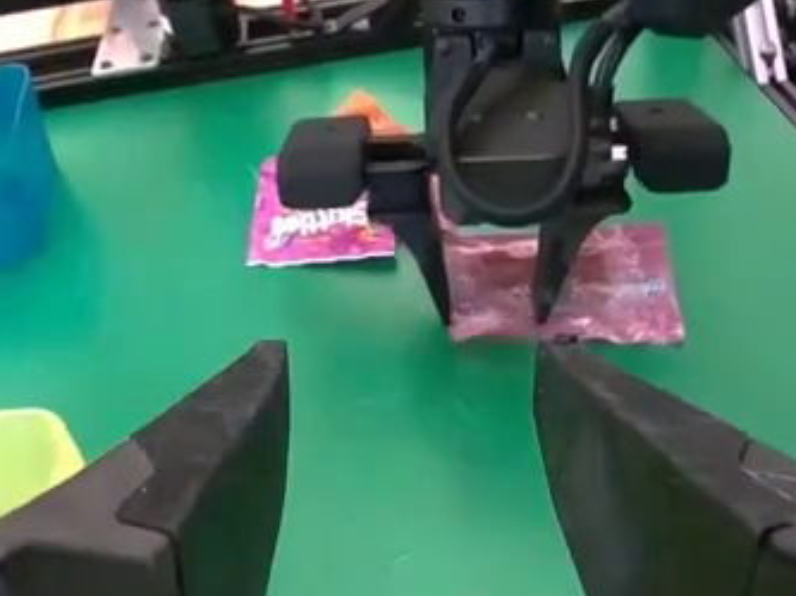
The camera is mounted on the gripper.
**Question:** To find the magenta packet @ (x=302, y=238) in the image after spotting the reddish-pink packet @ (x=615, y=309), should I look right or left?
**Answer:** left

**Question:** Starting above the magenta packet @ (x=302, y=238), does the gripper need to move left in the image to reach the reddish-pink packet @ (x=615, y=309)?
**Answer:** no

